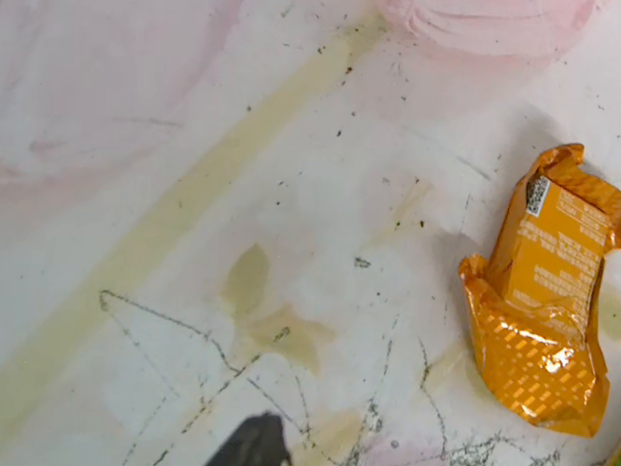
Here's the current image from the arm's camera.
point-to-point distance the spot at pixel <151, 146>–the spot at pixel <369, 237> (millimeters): 69
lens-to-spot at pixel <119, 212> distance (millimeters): 198
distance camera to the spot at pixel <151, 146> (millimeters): 201
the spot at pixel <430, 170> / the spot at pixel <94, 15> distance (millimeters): 111
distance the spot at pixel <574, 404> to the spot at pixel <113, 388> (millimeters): 133
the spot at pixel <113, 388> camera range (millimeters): 194
